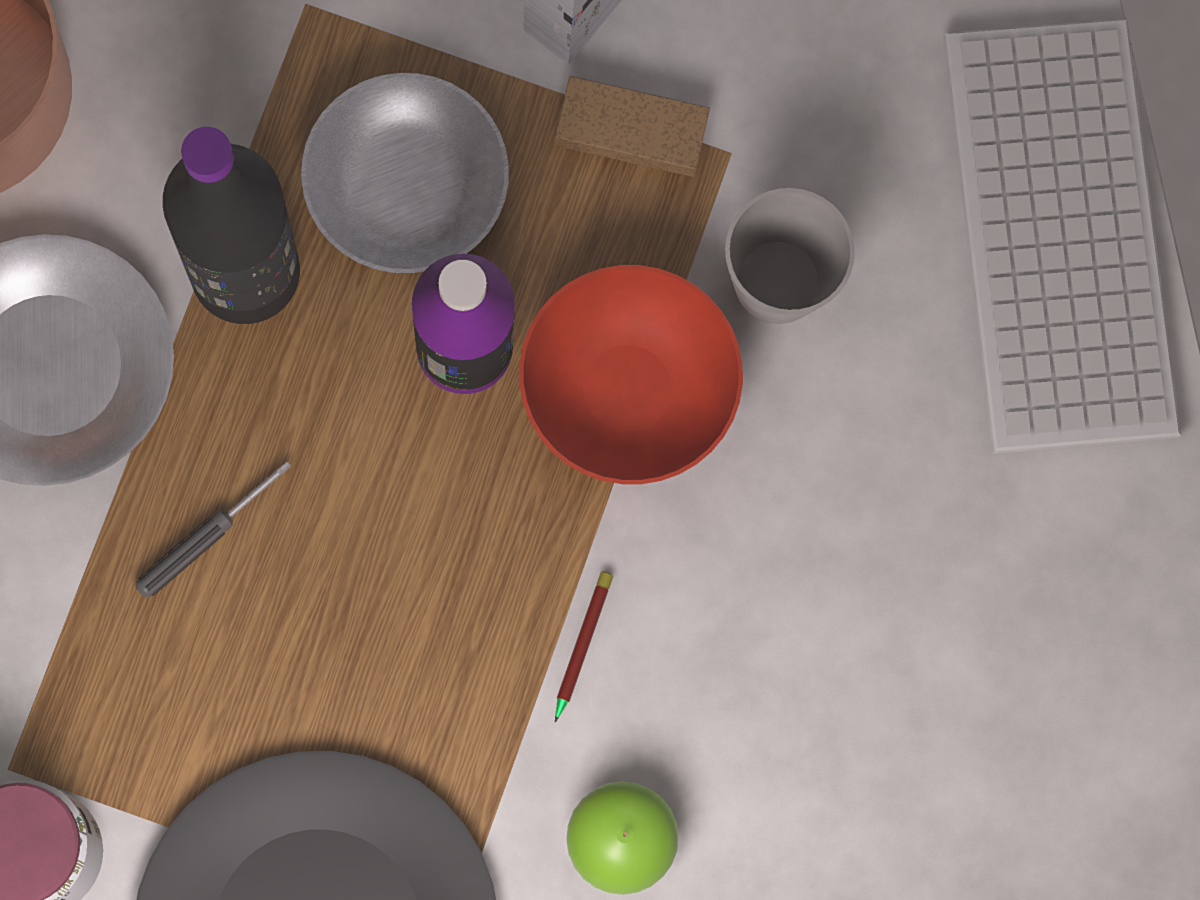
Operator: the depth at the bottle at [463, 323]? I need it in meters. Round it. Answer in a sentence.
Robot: The range from the camera to the bottle at [463, 323] is 2.0 metres.
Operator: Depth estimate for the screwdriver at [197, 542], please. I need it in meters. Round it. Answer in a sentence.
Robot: The screwdriver at [197, 542] sits 2.1 metres from the camera.
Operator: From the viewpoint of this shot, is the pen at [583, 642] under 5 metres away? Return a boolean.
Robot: true
